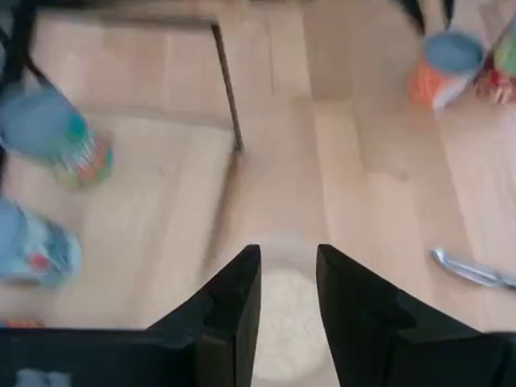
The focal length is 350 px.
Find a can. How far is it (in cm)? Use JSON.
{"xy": [450, 59], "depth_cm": 36.9}
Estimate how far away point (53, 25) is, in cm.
49.6
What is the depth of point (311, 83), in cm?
43.3
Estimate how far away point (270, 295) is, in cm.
33.6
